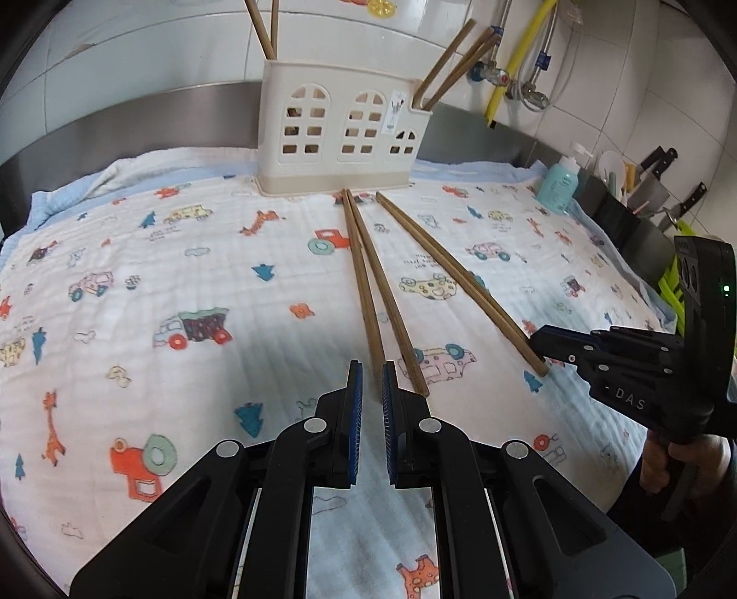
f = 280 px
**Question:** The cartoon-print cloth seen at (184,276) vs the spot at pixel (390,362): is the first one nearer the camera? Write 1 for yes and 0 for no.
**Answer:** 0

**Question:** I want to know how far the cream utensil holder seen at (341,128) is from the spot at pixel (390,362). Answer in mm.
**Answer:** 235

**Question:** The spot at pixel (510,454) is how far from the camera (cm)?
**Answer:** 6.3

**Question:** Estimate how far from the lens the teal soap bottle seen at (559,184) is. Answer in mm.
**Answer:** 441

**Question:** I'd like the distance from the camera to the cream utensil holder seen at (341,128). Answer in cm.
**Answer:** 24.4

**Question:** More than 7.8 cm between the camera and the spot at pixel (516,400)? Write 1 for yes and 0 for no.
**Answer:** 1

